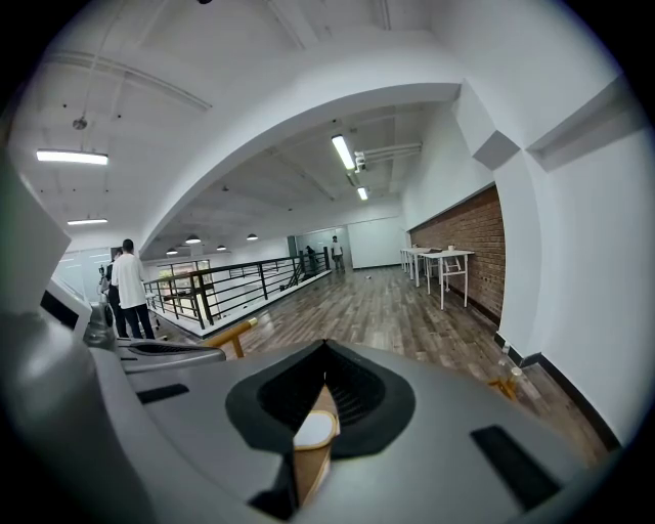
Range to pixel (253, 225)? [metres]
5.361 metres.
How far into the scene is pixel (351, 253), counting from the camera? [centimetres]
530.7 centimetres.
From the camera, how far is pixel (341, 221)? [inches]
206.5 inches.
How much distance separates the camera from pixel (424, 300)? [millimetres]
2245 millimetres.
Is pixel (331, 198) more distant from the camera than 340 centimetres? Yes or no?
Yes.
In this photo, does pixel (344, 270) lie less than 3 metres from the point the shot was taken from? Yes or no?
No.
